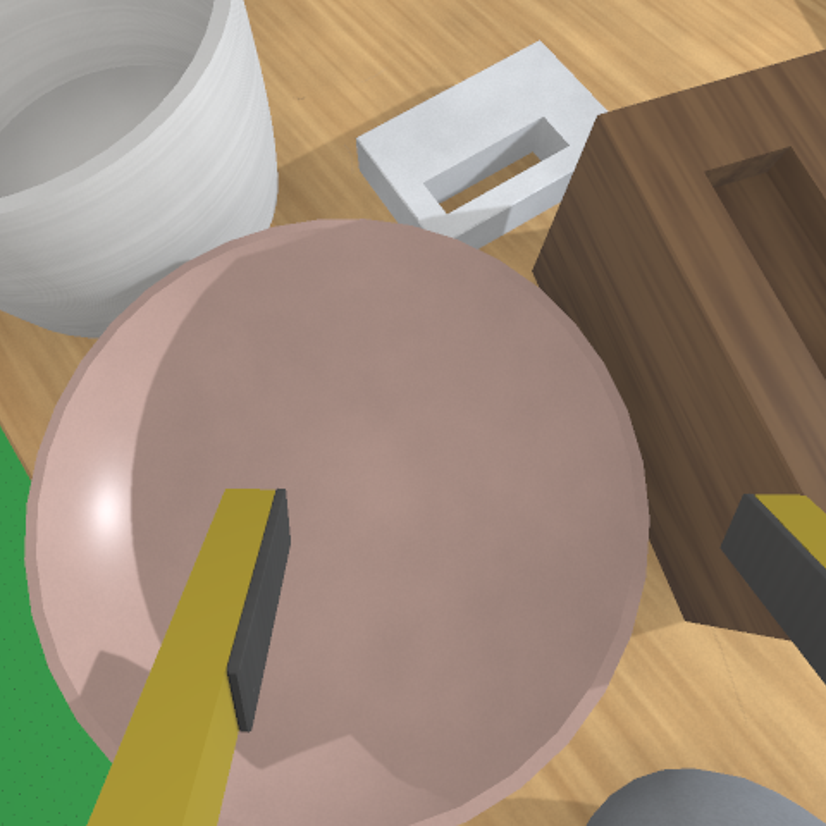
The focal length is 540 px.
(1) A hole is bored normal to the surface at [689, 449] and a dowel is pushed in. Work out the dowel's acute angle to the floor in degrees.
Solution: 0
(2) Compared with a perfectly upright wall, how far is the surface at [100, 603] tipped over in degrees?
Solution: 34
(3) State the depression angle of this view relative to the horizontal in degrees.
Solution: 74
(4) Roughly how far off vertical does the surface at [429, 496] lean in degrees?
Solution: 90
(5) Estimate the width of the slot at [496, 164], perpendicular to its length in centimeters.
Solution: 1.5
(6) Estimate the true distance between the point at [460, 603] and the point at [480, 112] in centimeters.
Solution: 16.8
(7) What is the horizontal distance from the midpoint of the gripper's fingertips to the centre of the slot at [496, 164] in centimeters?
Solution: 12.7
